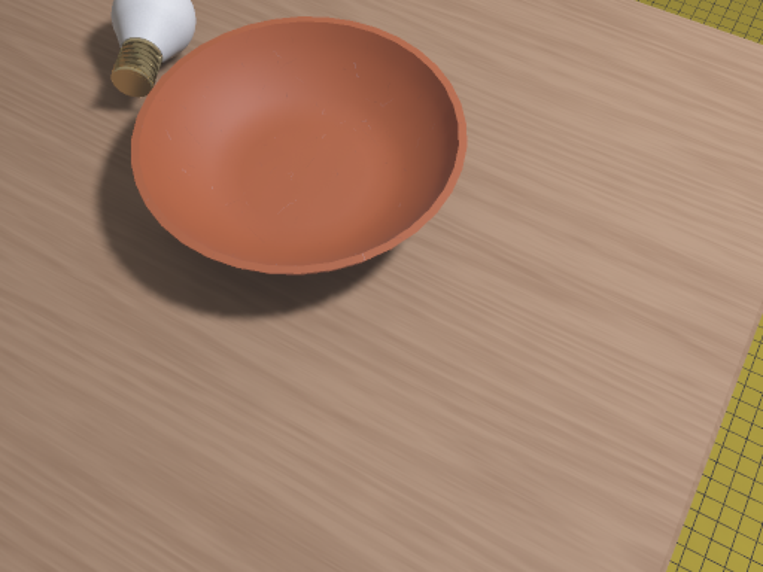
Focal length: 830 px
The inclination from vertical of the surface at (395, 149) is 65°.
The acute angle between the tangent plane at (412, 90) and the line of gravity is 39°.
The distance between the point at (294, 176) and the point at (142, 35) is 8.5 centimetres.
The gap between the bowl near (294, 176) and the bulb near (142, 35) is 1.3 centimetres.
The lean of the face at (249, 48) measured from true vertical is 33°.
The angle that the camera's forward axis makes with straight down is 31°.
